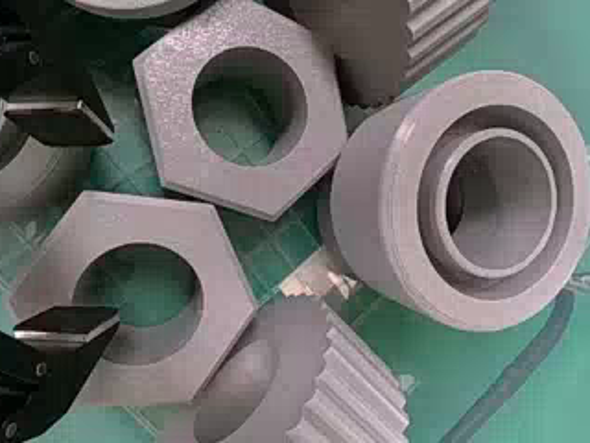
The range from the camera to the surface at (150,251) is 22.4 cm.
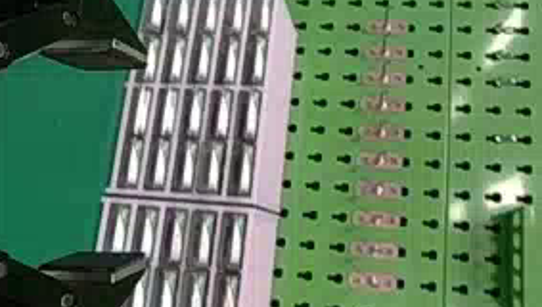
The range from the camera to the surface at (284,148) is 72.3 cm.
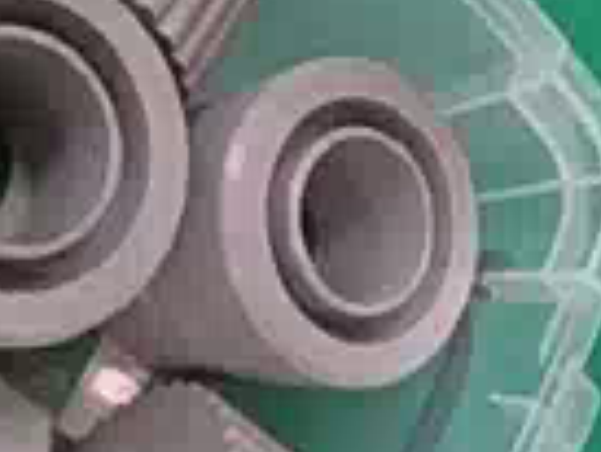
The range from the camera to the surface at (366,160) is 30.0 cm.
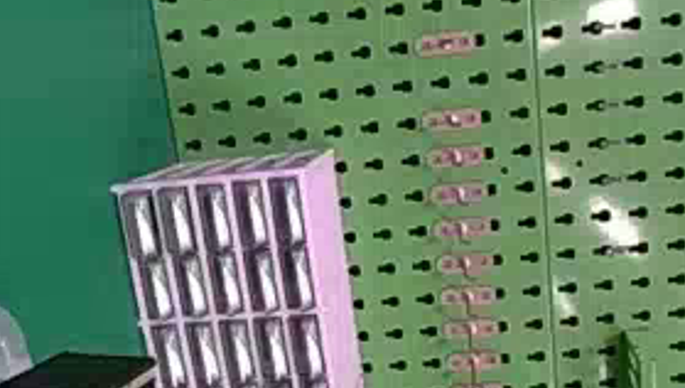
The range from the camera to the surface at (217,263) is 63.0 cm.
